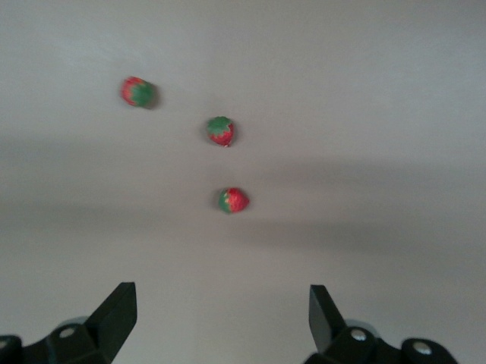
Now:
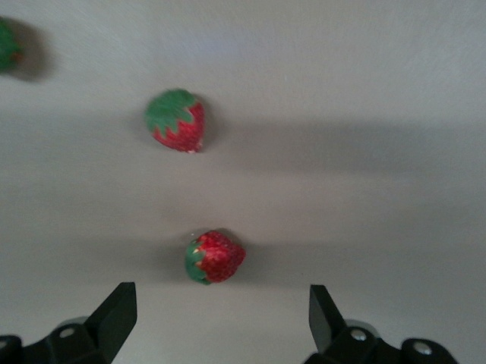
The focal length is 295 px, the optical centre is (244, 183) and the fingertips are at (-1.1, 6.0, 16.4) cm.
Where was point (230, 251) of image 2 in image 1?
[242, 198]
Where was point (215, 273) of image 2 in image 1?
[234, 208]
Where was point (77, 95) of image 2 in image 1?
[172, 117]
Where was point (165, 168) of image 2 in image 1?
[211, 154]
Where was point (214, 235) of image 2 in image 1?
[234, 190]
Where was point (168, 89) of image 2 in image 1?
[218, 116]
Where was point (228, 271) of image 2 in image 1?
[241, 208]
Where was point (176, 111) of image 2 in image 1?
[222, 126]
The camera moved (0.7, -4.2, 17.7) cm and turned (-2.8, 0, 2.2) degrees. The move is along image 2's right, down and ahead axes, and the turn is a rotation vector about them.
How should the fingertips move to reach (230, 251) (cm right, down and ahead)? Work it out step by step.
Match in image 1: (242, 198)
Lens distortion: small
Without the rotation = (242, 198) rotated by (2.8, 0, -2.2) degrees = (242, 184)
Disparity in y = 184 - 251 = -67 px
Pixels from centre = 184 - 183 = 1 px
Depth = (focal length * move down - pixels from centre * move ahead) / disparity = (295 * (-4.2) - 1 * 17.7) / (-67) = (-1239 - 17.7) / (-67) = -1256.7 / (-67) = 18.8 cm
Right of the camera = (x - centre x) * depth / focal length = (230 - 244) * 18.8 / 295 = -0.9 cm
Down from the camera = (y - centre y) * depth / focal length = (251 - 183) * 18.8 / 295 = 4.3 cm
From the fingertips = (right, down, depth) - fingertips = (-0.9, 4.3, 18.8) - (-1.1, 6.0, 16.4) = (0.2, -1.7, 2.4) cm
Between the fingers? no
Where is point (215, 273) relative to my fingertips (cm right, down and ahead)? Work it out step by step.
Match in image 1: (234, 208)
Lens distortion: small
Without the rotation = (234, 208) rotated by (2.8, 0, -2.2) degrees = (235, 194)
Disparity in y = 194 - 273 = -79 px
Pixels from centre = 194 - 183 = 11 px
Depth = (focal length * move down - pixels from centre * move ahead) / disparity = (295 * (-4.2) - 11 * 17.7) / (-79) = (-1239 - 194.7) / (-79) = -1433.7 / (-79) = 18.1 cm
Right of the camera = (x - centre x) * depth / focal length = (215 - 244) * 18.1 / 295 = -1.8 cm
Down from the camera = (y - centre y) * depth / focal length = (273 - 183) * 18.1 / 295 = 5.5 cm
From the fingertips = (right, down, depth) - fingertips = (-1.8, 5.5, 18.1) - (-1.1, 6.0, 16.4) = (-0.7, -0.5, 1.7) cm
Between the fingers? no
